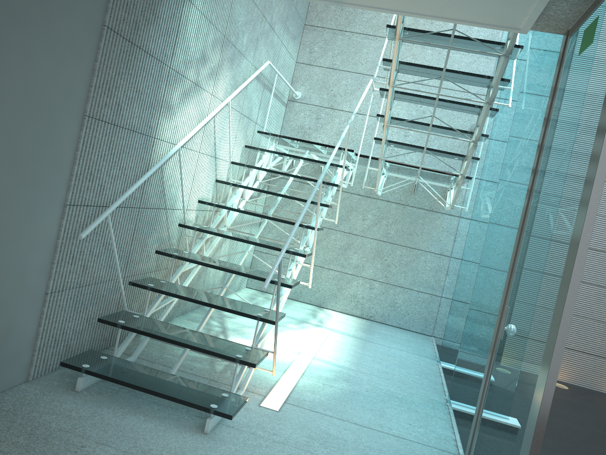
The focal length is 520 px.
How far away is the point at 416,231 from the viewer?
5227 mm

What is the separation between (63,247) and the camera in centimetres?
237

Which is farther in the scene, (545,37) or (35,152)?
(545,37)

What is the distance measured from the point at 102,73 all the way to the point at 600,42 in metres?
2.01

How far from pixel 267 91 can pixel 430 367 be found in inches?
108

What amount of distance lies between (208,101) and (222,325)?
1642 millimetres

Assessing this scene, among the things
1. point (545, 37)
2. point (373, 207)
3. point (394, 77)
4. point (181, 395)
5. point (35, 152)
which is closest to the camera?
point (35, 152)

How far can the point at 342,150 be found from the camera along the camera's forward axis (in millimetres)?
4262

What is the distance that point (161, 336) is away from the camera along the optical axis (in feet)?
8.30

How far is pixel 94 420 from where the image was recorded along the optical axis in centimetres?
213

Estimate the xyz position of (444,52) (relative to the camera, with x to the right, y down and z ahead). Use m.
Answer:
(1.40, -1.56, 5.21)

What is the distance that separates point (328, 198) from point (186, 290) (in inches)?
60.8

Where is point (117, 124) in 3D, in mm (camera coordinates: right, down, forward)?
(-909, -417, 2570)

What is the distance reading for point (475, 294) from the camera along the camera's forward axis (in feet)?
10.5

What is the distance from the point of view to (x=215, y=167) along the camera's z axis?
12.9 ft

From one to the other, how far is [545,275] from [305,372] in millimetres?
1864

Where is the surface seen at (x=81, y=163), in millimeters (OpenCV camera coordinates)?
(-999, -205, 2370)

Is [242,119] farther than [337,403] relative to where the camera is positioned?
Yes

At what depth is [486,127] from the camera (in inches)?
168

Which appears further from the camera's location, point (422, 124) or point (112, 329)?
point (422, 124)

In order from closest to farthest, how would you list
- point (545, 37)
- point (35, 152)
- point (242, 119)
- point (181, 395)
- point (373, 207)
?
point (35, 152) < point (181, 395) < point (545, 37) < point (242, 119) < point (373, 207)

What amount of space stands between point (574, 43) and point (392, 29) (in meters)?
1.36

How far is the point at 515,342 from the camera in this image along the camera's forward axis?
202cm
